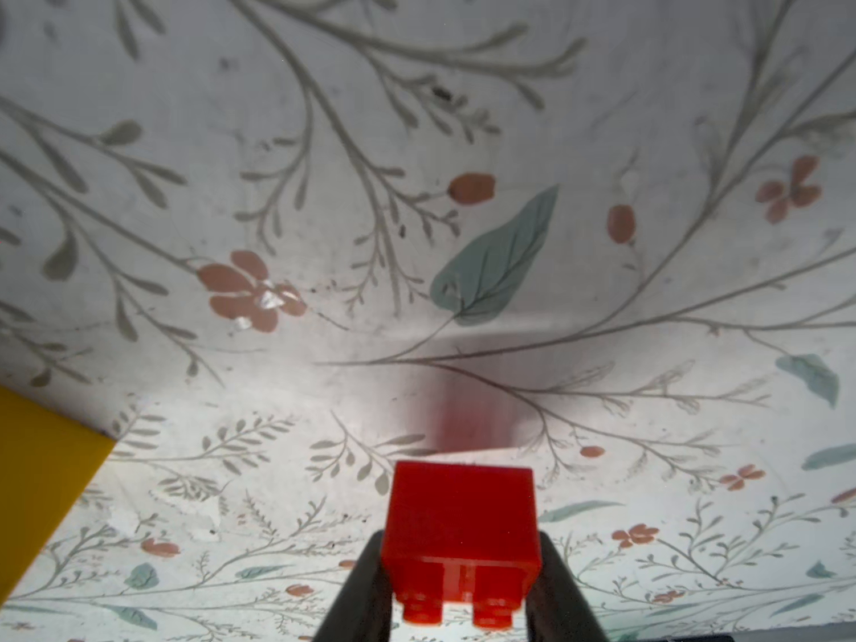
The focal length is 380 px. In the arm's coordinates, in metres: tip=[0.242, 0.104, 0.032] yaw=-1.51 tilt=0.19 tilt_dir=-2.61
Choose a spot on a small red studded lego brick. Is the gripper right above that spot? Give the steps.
Small red studded lego brick: at (461, 524)
Spot straight below the gripper: (466, 553)
Gap right in the picture ~ -0.001 m
Gap up in the picture ~ 0.017 m
Picture right, in the arm's axes = (cos(yaw), sin(yaw)) = (cos(-1.51), sin(-1.51)) = (0.061, -0.998)
Picture up, in the arm's axes = (-sin(yaw), cos(yaw)) = (0.998, 0.061)
Move = gap right * picture right + gap up * picture up = -0.001 * (0.061, -0.998) + 0.017 * (0.998, 0.061) = (0.017, 0.002) m
New position = tip + move = (0.242, 0.104) + (0.017, 0.002) = (0.259, 0.106) m
Length of the move = sqrt(0.017**2 + 0.002**2) = 0.017 m
Lined up (within 0.02 m)? 0.017 < 0.02, so yes
